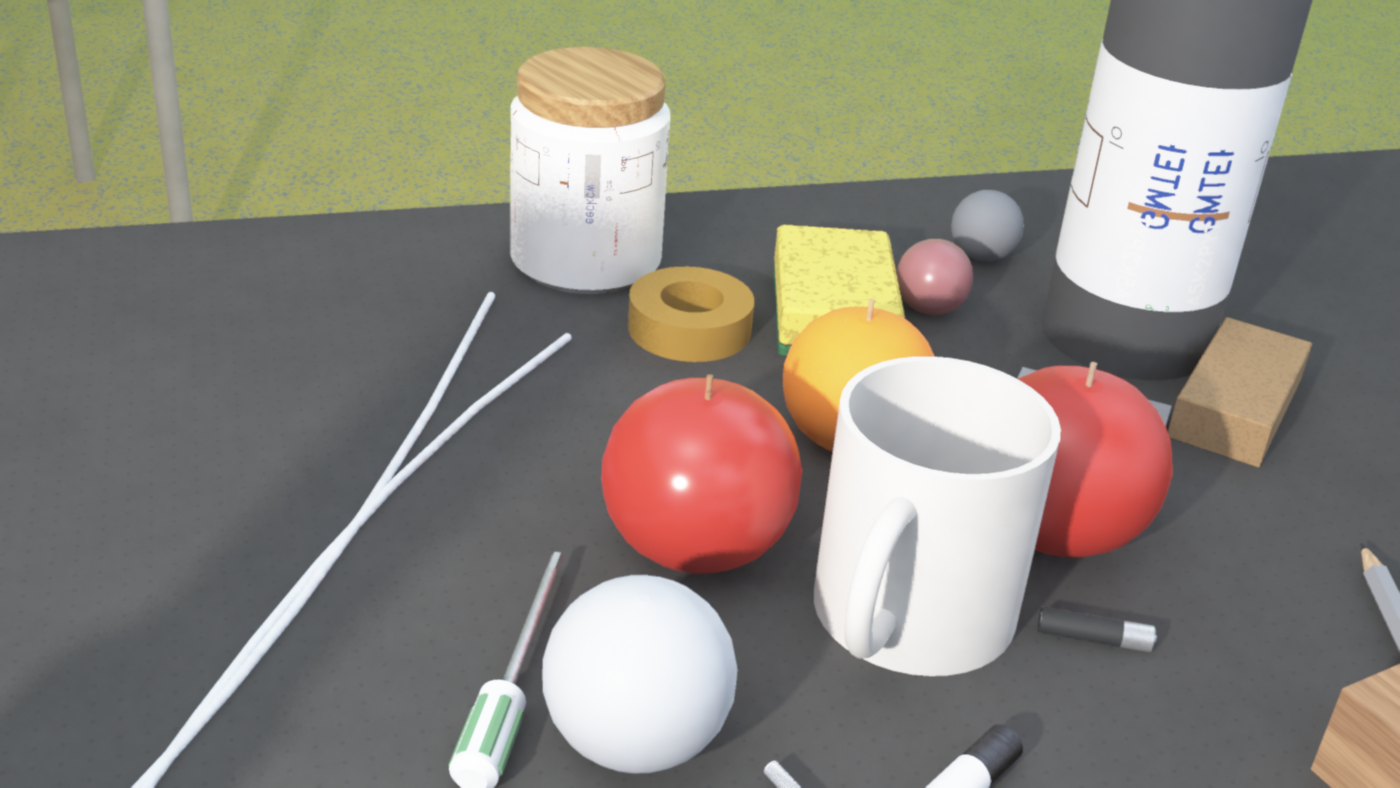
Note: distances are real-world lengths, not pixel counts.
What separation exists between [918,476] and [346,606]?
22.7 centimetres

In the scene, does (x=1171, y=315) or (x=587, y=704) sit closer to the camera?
(x=587, y=704)

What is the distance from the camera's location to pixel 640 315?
30.74 inches

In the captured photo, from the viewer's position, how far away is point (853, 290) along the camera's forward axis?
0.795 meters

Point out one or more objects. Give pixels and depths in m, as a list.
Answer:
- ball [987, 225]: 0.865 m
- box [1239, 391]: 0.747 m

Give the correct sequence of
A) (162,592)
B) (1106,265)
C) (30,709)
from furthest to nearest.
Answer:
(1106,265)
(162,592)
(30,709)

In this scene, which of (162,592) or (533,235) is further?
(533,235)

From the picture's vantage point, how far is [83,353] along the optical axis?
749mm

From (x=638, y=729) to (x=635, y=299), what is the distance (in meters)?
0.318

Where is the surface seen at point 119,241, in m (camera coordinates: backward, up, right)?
(-0.843, 0.081, -0.309)

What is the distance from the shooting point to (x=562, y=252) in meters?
0.811

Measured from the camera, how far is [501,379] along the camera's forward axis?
2.477 ft

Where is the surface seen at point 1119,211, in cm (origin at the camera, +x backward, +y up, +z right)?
(-75.6, 8.7, 20.0)

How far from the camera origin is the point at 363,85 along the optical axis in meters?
2.648

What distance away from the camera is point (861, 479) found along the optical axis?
0.573 metres

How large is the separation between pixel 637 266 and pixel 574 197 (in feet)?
0.182

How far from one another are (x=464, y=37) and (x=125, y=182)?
2.557ft

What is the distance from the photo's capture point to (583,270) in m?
0.815
